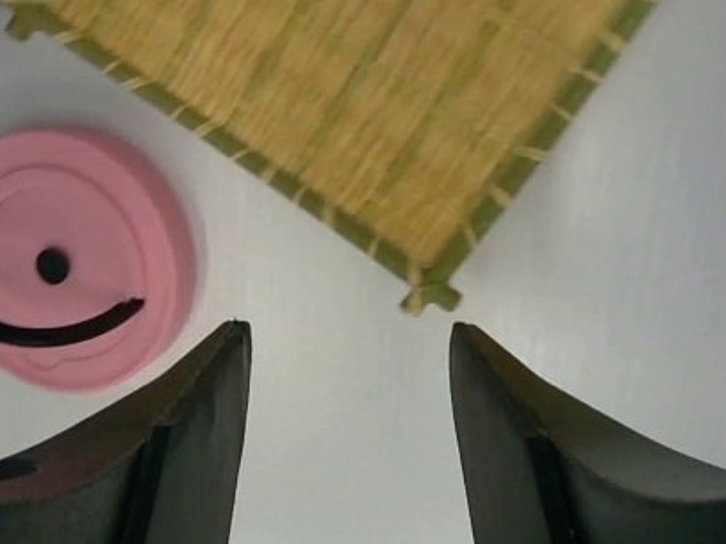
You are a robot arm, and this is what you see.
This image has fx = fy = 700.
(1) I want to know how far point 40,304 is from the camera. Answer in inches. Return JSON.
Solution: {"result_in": 12.5}
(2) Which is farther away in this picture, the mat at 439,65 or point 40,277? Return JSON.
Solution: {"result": "point 40,277"}
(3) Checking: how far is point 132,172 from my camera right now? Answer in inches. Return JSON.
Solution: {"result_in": 11.7}
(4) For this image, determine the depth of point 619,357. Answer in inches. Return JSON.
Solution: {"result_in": 11.4}
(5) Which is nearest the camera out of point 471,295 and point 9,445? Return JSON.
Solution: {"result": "point 471,295"}
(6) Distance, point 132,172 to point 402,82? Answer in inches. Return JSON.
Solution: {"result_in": 4.8}
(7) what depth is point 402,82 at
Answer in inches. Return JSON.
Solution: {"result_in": 10.8}
